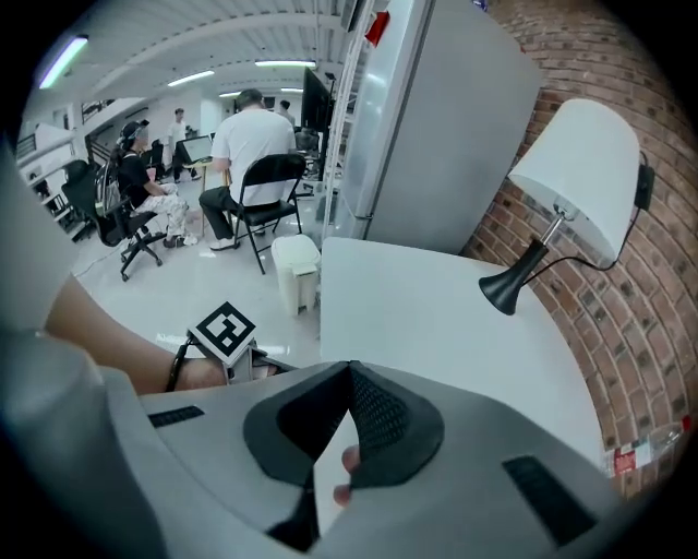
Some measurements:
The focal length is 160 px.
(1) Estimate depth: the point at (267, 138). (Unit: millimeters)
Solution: Depth: 677 millimeters.
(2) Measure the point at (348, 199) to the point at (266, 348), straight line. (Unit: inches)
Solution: I'd say 33.2 inches.
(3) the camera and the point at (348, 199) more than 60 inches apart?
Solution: nope
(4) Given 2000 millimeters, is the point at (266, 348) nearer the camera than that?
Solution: yep
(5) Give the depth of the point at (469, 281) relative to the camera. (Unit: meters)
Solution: About 0.278 meters.
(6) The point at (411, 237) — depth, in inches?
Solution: Depth: 23.4 inches.
